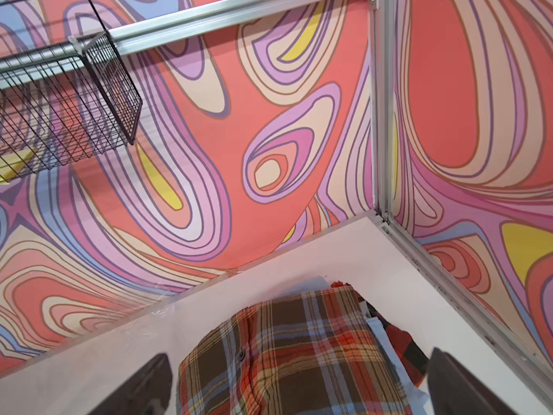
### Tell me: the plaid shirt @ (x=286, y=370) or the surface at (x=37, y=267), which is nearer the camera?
The plaid shirt @ (x=286, y=370).

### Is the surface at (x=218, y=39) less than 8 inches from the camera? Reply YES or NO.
NO.

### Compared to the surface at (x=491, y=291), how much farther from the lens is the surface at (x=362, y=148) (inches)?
About 7.1 inches.

